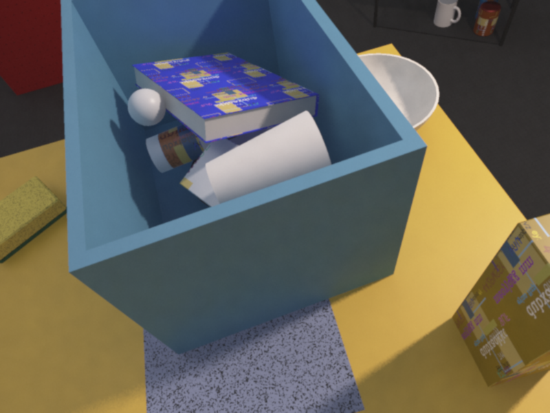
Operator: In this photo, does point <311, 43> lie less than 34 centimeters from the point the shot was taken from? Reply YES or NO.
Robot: NO
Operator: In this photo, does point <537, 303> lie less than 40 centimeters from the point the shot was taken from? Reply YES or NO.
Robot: YES
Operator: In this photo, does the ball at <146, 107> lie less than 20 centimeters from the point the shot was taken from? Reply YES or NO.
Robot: NO
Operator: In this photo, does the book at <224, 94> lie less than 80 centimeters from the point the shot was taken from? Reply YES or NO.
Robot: YES
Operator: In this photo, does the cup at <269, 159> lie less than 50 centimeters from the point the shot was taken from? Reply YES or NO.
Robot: YES
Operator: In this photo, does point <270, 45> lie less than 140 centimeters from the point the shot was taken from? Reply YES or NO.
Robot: YES
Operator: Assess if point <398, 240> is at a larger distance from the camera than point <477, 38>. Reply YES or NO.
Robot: NO
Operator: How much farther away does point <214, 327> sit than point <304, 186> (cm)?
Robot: 14.1 centimeters
